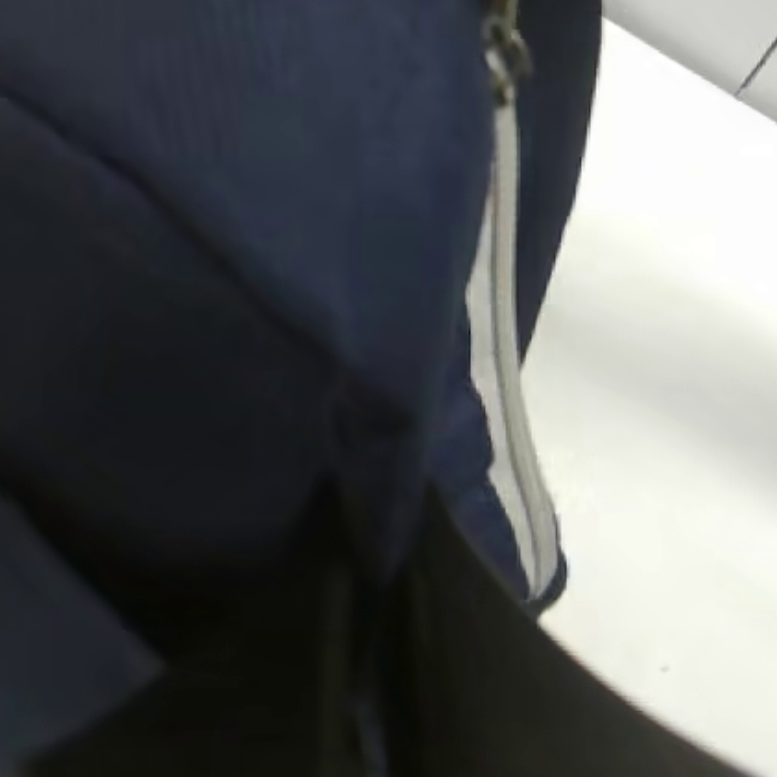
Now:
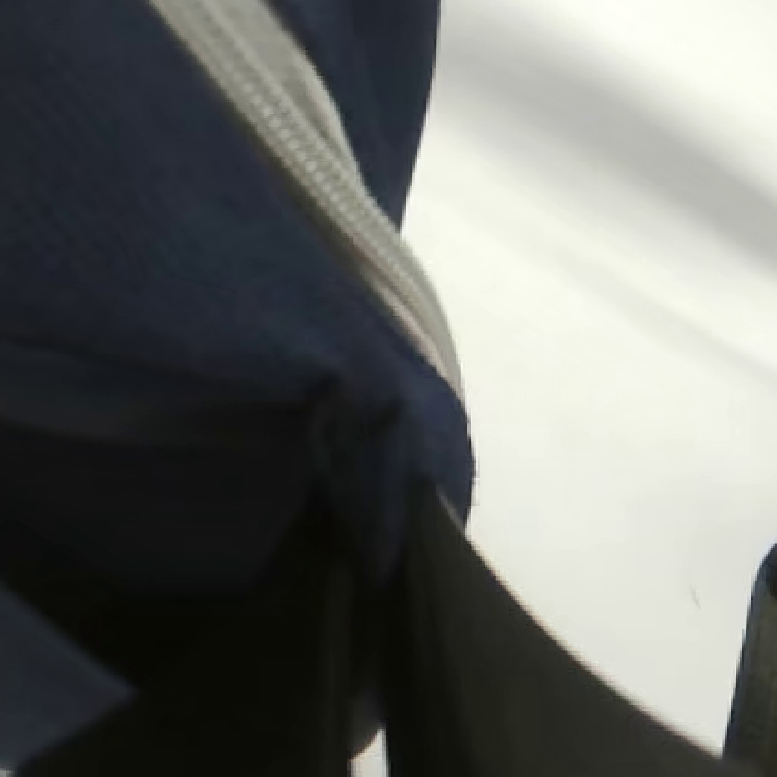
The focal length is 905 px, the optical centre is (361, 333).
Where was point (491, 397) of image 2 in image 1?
[683, 688]
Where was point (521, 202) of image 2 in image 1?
[717, 480]
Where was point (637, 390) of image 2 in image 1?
out of view
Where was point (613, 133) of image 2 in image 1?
out of view
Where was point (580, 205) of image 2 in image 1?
out of view
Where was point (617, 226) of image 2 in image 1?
out of view
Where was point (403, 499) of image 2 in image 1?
on the gripper
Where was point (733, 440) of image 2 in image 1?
out of view
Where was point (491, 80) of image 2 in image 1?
[688, 356]
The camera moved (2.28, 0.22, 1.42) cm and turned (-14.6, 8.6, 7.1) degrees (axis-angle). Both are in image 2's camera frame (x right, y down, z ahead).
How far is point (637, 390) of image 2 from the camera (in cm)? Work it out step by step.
In image 1: out of view, so can't triangulate
Depth by eye ≈ 37.2 cm
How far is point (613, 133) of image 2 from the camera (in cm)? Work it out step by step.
In image 1: out of view, so can't triangulate
Depth by eye ≈ 44.1 cm
